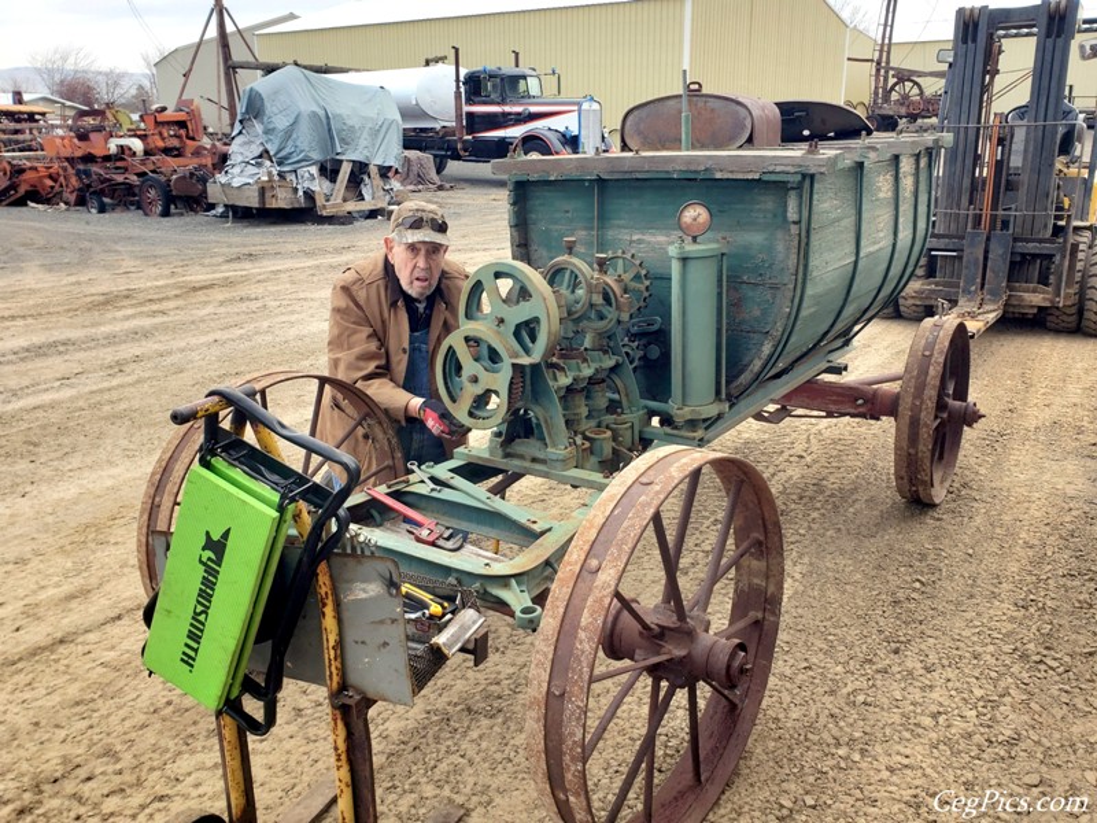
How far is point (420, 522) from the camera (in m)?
2.88
